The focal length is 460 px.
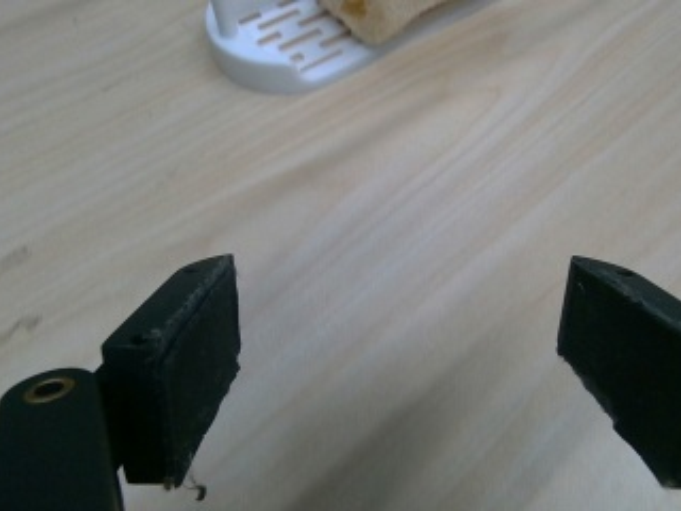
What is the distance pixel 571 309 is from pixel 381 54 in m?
0.153

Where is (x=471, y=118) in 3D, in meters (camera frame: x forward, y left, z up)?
(0.184, -0.053, 0.055)

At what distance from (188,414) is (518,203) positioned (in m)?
0.134

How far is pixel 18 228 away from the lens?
0.544ft

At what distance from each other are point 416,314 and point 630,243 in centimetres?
8.0

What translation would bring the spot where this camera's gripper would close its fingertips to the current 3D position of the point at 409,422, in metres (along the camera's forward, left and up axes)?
(0.017, -0.005, -0.040)

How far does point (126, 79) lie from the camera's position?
0.201 m

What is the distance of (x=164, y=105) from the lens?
19.3 centimetres

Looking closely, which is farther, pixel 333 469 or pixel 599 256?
pixel 599 256

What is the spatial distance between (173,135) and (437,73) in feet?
0.369

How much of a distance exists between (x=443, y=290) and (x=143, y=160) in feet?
0.400

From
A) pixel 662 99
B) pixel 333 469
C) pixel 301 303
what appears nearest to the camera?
pixel 333 469

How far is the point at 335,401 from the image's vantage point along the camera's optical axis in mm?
134

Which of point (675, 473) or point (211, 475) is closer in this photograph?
point (675, 473)

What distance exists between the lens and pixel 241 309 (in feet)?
0.482

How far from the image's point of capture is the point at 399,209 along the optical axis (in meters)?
0.164

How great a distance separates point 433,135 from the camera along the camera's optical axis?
180 mm

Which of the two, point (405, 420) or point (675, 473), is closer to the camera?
point (675, 473)

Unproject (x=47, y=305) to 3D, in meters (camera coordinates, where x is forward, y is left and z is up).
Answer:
(0.151, 0.094, -0.016)

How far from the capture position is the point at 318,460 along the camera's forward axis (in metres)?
0.126

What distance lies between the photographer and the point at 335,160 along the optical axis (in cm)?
17.6

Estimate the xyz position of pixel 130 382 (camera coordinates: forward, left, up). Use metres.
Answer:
(0.067, 0.030, -0.018)

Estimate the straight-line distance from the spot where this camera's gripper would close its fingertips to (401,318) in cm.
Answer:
3.5

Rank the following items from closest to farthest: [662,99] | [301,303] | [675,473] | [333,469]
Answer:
[675,473] < [333,469] < [301,303] < [662,99]

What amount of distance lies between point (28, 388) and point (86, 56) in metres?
0.193

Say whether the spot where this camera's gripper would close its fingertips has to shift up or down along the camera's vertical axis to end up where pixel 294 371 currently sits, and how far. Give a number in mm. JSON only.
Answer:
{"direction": "down", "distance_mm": 27}

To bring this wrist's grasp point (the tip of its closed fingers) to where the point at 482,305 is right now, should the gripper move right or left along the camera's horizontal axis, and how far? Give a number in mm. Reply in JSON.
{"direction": "right", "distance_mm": 31}
